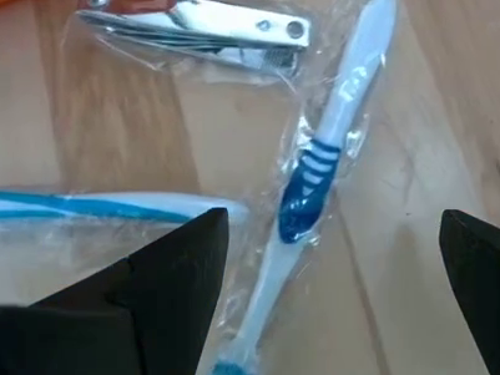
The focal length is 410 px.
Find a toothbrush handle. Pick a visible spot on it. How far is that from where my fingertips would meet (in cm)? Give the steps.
Where the fingertips would meet: pixel (335, 224), depth ≈ 10.9 cm
Toothbrush handle: pixel (281, 256), depth ≈ 12.1 cm
Ahead = object depth - fingertip depth = 12.1 - 10.9 = 1.2 cm
Right of the fingertips ≈ -1.5 cm
Down from the fingertips ≈ 1.2 cm
Total distance = √(ahead² + right² + down²) = √(1.2² + (-1.5)² + 1.2²) = 2.3 cm
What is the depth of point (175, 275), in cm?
7.2
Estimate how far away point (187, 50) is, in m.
0.140
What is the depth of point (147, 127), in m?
0.138
